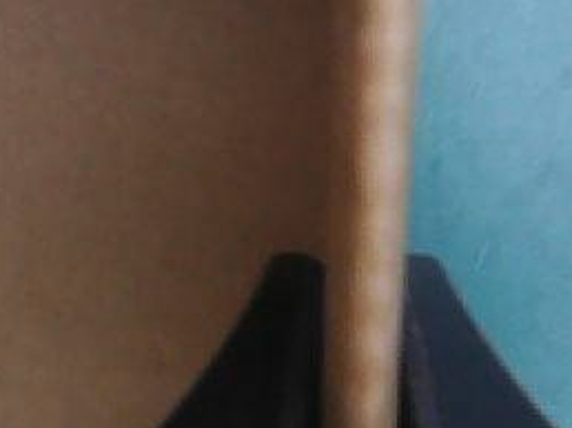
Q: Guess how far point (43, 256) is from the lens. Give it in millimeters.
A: About 169 mm.
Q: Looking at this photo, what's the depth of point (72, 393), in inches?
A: About 6.9 in.
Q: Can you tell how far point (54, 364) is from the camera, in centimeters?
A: About 17.4 cm.
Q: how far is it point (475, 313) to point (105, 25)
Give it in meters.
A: About 0.088 m.
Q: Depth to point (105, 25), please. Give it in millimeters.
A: About 158 mm.
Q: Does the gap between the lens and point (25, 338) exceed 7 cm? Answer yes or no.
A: Yes.
